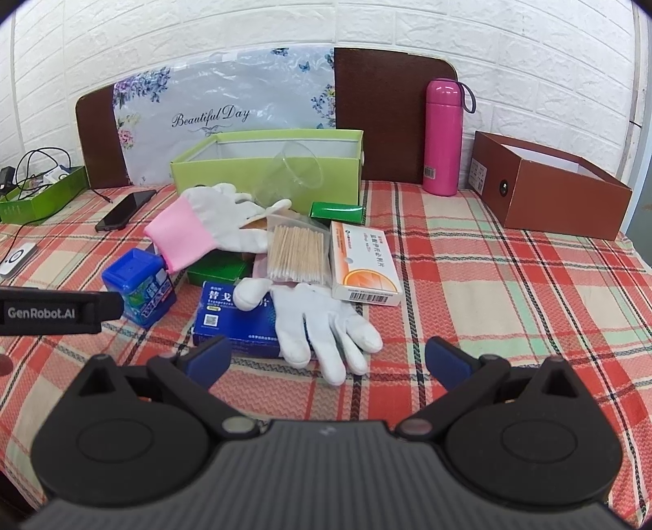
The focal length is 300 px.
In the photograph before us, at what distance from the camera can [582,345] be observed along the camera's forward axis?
0.758 feet

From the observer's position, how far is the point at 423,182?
0.49 meters

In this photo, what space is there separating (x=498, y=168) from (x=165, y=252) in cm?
45.9

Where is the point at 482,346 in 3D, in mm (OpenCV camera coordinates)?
(141, 74, 246)

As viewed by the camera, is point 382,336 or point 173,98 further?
point 173,98

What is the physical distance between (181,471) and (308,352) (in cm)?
15.7

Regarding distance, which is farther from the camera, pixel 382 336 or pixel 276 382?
pixel 382 336

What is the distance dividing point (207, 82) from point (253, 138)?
5.82 inches

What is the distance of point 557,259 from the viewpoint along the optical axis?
1.120ft

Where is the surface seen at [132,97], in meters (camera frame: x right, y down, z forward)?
(-0.409, -0.352, 0.462)

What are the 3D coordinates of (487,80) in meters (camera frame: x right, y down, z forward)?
(0.291, -0.337, 0.421)

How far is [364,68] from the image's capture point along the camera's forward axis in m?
0.43

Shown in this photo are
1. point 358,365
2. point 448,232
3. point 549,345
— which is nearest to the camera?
point 358,365

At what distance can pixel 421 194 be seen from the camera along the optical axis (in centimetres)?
47.0

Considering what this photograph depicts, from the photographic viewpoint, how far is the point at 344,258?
303 millimetres

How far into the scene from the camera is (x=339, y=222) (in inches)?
13.98

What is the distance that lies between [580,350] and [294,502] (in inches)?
13.19

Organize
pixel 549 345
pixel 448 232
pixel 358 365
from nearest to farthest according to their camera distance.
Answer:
pixel 358 365 → pixel 549 345 → pixel 448 232

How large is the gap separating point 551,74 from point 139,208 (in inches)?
32.37

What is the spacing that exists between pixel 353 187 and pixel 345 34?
0.29m

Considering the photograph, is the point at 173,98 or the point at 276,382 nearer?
the point at 276,382

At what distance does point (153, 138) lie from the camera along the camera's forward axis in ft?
1.70

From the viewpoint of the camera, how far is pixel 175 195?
0.51m
